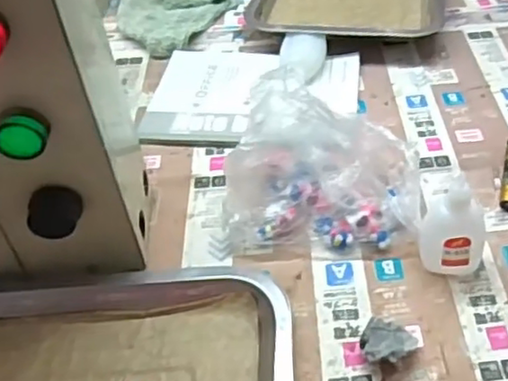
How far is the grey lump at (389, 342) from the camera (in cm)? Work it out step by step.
Edges: (359, 341), (419, 341)
Physical size ≈ 3.9 cm
Size in pixels = 419 - 359 = 60 px
Focal length ≈ 630 px
Depth = focal length × physical size / size in pixels = 630 × 3.9 / 60 = 41.0 cm
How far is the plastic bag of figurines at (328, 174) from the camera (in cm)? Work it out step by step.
Edges: (225, 162), (417, 162)
Physical size ≈ 14.5 cm
Size in pixels = 417 - 225 = 192 px
Depth = focal length × physical size / size in pixels = 630 × 14.5 / 192 = 47.6 cm
